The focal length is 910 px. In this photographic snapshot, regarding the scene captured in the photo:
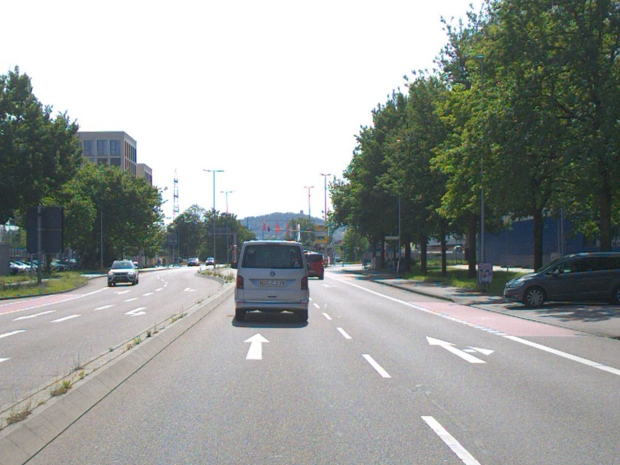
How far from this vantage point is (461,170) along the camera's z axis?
44.6m

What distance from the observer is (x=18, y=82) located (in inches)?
2220

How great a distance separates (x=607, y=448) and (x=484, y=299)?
29152 millimetres

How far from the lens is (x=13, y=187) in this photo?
5272 cm

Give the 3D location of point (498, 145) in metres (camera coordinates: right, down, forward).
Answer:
(8.76, -3.85, 42.64)

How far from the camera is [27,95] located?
183 ft

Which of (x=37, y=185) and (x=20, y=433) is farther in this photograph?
(x=37, y=185)

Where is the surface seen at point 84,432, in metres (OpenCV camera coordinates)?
(-1.99, 1.69, 7.94)

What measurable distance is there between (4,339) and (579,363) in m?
11.4

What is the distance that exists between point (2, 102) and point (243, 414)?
49.2 m

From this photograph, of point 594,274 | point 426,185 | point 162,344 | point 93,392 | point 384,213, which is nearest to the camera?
point 93,392

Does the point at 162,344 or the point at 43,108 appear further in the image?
the point at 43,108

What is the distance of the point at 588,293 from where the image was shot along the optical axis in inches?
1183

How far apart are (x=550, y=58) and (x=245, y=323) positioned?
21150mm

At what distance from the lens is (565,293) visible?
30118 mm

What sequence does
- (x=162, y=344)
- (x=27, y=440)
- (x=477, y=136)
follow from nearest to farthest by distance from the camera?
(x=27, y=440) < (x=162, y=344) < (x=477, y=136)

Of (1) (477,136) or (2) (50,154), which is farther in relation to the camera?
(2) (50,154)

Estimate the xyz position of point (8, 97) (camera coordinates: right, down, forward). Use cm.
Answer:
(-1936, -826, 5793)

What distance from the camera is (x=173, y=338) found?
665 inches

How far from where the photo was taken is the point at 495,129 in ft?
123

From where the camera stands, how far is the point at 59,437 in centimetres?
755

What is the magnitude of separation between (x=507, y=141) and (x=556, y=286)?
832 centimetres

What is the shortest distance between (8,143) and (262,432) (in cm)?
4878
